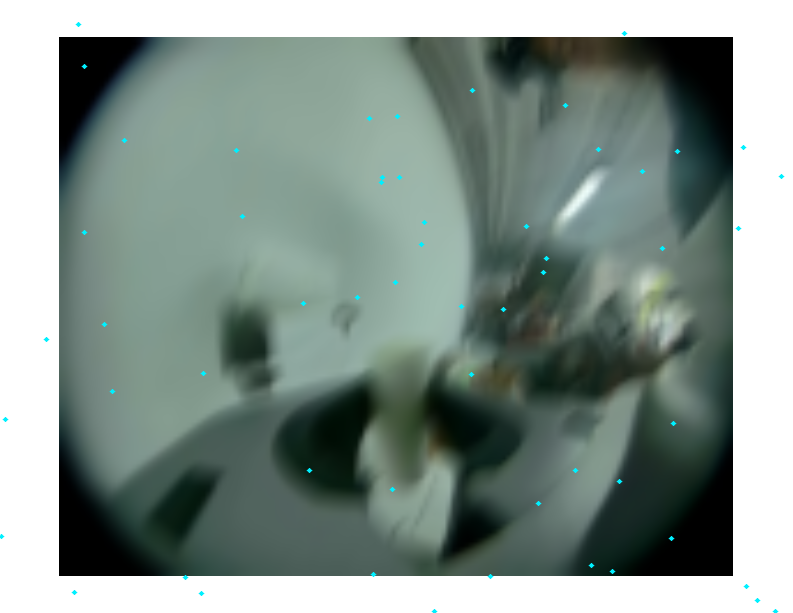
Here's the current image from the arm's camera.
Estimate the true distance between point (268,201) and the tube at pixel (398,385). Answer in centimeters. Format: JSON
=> {"estimate_cm": 30.0}
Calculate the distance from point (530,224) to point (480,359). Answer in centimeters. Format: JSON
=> {"estimate_cm": 304.0}
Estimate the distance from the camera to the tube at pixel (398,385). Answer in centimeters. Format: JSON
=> {"estimate_cm": 8.5}
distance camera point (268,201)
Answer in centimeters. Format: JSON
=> {"estimate_cm": 17.8}
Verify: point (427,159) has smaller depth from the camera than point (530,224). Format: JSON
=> {"estimate": true}
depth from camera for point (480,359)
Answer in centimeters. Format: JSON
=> {"estimate_cm": 212.6}
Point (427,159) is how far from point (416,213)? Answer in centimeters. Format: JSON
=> {"estimate_cm": 35.5}
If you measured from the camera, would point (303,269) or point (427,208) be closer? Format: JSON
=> {"estimate": "point (303,269)"}
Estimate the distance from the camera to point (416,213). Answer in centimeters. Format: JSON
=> {"estimate_cm": 62.9}
